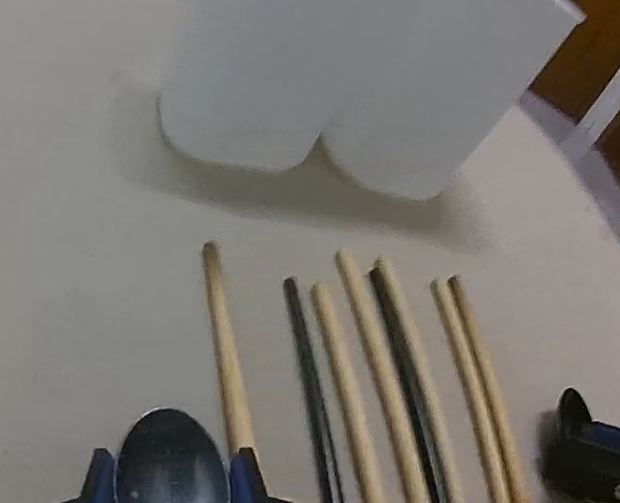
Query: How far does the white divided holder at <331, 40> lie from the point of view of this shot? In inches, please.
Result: approx. 6.4 in
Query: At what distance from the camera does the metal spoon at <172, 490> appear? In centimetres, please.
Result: approx. 11.2 cm
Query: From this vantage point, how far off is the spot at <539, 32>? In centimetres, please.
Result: approx. 16.8 cm
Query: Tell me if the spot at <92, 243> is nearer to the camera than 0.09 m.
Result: no
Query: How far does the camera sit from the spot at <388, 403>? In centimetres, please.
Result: approx. 16.5 cm
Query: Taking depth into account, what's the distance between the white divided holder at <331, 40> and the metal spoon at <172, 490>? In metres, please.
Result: approx. 0.145 m
